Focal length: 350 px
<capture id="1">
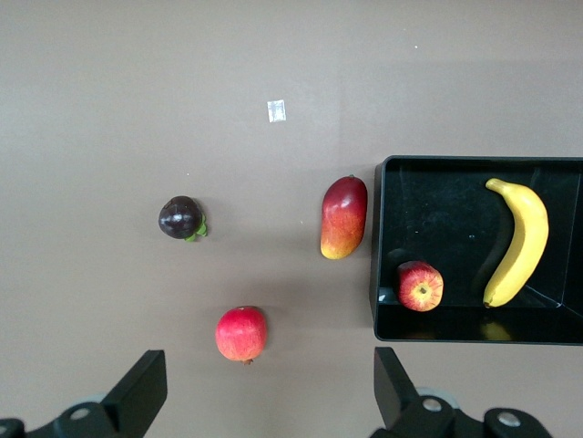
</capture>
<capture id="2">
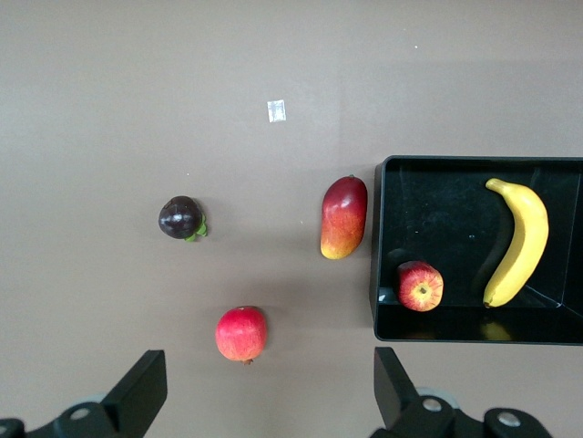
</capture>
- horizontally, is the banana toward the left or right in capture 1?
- Right.
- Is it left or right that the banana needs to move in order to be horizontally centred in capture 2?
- Left.
